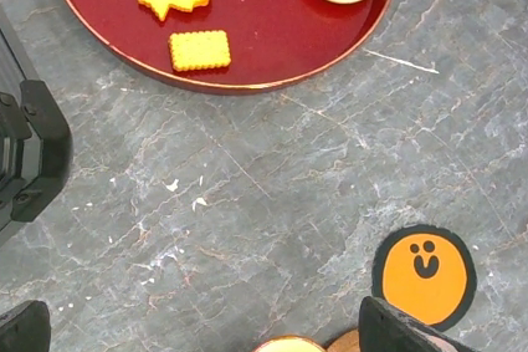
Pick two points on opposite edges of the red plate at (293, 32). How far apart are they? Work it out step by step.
Real span ≈ 25.1 cm
Edges: (80, 19), (379, 19)
Span in pixels = 379 − 80 = 299 px
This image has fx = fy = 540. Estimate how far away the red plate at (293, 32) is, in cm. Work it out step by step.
Distance from the camera = focal length × real span / span in pixels = 540 × 25.1 / 299 = 45.3 cm
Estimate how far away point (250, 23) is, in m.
0.456
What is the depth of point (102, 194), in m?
0.411
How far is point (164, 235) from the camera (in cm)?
40.7
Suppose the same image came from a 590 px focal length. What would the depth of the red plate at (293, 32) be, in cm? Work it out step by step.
Distance from the camera = focal length × real span / span in pixels = 590 × 25.1 / 299 = 49.5 cm
